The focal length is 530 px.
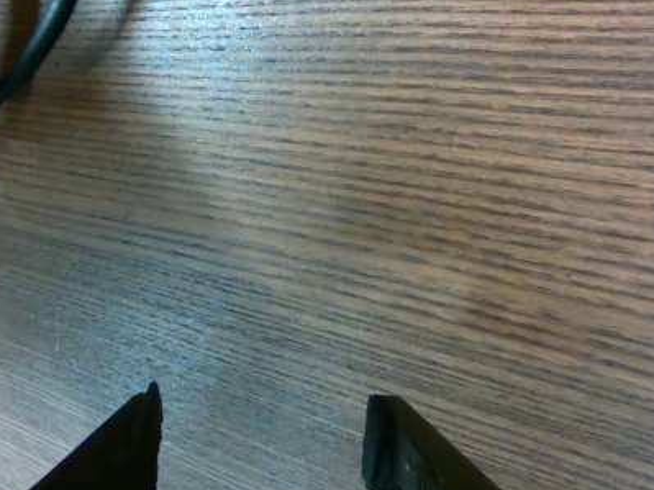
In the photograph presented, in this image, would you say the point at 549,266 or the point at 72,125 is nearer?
the point at 549,266

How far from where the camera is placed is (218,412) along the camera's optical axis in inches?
5.92

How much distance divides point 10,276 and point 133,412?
12.2cm

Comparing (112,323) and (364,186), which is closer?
(364,186)

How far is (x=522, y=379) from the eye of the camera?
115 millimetres

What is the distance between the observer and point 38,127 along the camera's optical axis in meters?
0.15

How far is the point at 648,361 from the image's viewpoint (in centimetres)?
10.5

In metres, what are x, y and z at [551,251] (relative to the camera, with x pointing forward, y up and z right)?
(0.106, -0.001, 0.042)

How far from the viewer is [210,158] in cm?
12.9

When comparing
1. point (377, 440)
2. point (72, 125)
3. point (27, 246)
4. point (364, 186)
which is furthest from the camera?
point (27, 246)

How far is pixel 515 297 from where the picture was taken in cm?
11.1

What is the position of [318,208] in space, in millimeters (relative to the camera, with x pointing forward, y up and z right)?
(122, 8, -2)

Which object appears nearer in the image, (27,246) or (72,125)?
(72,125)

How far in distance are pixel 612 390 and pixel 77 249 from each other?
0.14 meters

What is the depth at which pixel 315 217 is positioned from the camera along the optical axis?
123mm

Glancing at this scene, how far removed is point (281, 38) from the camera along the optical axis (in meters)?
0.12

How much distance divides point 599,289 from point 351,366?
0.181 ft

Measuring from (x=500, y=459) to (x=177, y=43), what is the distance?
0.12 meters

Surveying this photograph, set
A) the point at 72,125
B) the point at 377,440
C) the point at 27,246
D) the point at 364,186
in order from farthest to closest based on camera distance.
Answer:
the point at 27,246 → the point at 72,125 → the point at 364,186 → the point at 377,440

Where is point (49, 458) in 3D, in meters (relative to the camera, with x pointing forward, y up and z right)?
(0.190, -0.080, -0.103)

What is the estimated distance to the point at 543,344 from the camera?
11.1cm

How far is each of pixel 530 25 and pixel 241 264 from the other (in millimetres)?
81

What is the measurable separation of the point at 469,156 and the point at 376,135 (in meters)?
0.02
